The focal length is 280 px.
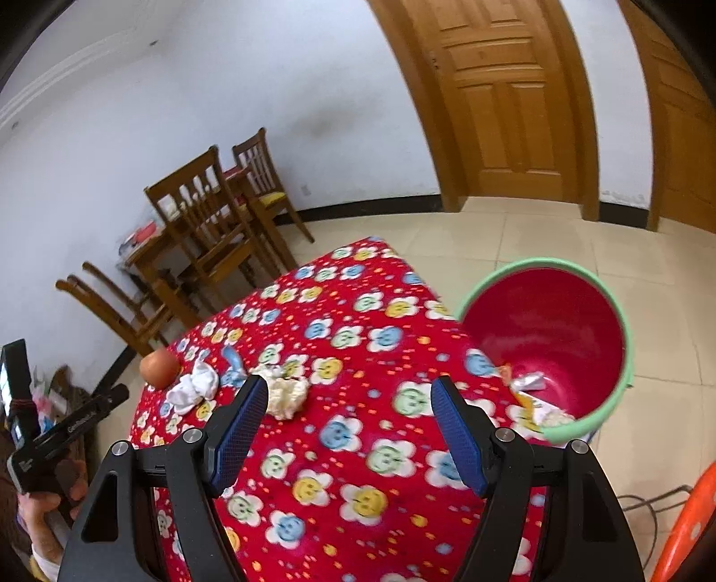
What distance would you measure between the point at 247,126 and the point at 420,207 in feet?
5.218

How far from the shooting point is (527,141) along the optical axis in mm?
1148

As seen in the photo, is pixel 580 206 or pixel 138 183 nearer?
pixel 580 206

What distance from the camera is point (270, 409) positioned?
0.821ft

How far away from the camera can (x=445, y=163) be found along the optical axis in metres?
1.380

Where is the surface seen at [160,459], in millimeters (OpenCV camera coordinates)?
(-60, 48, 62)

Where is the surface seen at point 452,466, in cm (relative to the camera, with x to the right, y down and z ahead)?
(7.6, 12.0, 17.4)

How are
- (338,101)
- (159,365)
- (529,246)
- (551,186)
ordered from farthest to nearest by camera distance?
1. (338,101)
2. (551,186)
3. (529,246)
4. (159,365)

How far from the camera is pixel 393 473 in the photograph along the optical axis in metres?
0.189

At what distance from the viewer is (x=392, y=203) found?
1800 mm

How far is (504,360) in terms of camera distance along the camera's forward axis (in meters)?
0.447

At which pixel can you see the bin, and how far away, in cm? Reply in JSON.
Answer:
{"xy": [546, 340], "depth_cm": 38.7}

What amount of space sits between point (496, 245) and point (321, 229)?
53.45 inches

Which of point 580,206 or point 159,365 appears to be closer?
point 159,365

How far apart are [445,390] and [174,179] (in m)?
1.251

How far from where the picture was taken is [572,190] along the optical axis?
1.152 meters

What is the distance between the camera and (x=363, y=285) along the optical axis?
15.45 inches

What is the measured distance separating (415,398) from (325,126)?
1.886 meters
